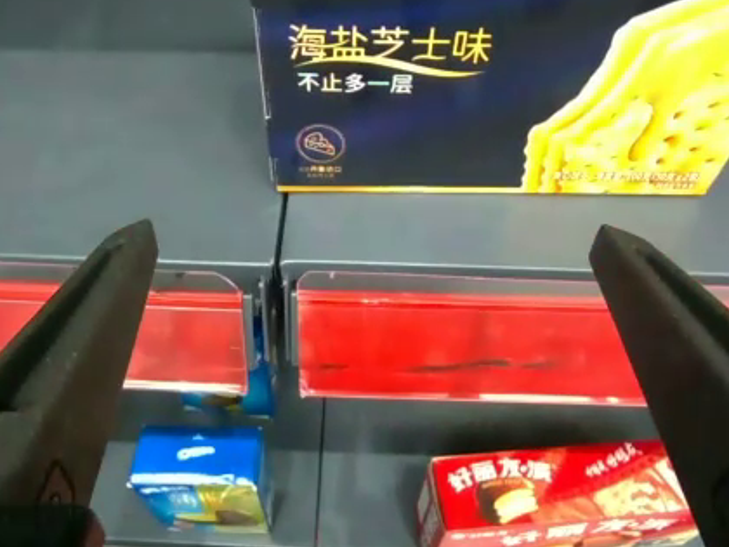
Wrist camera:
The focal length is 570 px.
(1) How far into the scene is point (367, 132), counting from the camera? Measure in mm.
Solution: 196 millimetres, roughly.
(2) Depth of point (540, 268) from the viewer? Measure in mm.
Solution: About 200 millimetres.
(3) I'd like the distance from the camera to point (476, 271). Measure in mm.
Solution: 197 millimetres, roughly.
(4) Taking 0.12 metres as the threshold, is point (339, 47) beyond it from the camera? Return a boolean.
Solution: True
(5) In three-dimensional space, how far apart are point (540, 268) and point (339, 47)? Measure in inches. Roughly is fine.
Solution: They're about 4 inches apart.
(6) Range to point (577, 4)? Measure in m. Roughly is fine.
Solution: I'd estimate 0.16 metres.
